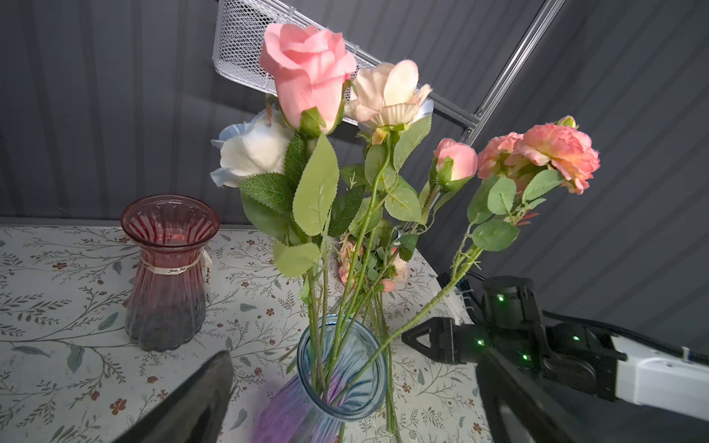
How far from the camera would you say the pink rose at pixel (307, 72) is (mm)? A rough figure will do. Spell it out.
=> one hundred forty-two millimetres
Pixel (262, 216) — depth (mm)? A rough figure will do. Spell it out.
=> two hundred seven millimetres
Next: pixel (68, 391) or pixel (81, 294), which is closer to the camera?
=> pixel (68, 391)
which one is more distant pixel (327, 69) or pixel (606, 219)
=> pixel (606, 219)
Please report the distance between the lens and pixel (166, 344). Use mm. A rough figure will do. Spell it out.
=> three hundred seventy-one millimetres
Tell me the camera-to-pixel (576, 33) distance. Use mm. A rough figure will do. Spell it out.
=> six hundred fifty-three millimetres
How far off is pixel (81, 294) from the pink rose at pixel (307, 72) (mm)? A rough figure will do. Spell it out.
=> five hundred seventeen millimetres
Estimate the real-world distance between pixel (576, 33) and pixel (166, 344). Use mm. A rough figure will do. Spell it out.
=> one thousand one hundred eleven millimetres
